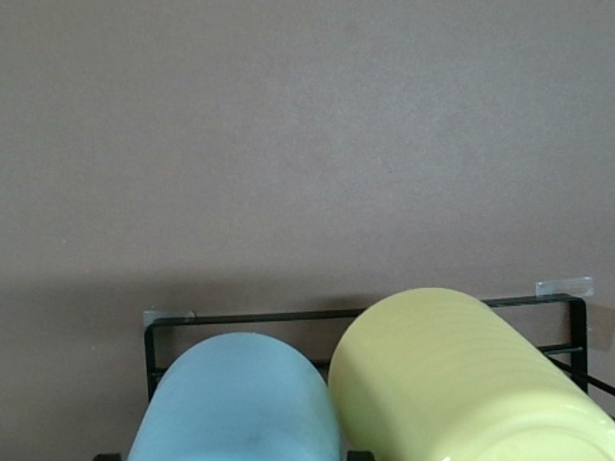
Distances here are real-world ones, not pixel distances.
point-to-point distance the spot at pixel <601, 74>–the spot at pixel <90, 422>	326 mm
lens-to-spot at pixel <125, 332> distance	277 mm
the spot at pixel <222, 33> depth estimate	276 mm
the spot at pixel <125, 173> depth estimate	274 mm
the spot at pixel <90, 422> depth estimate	277 mm
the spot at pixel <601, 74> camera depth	293 mm
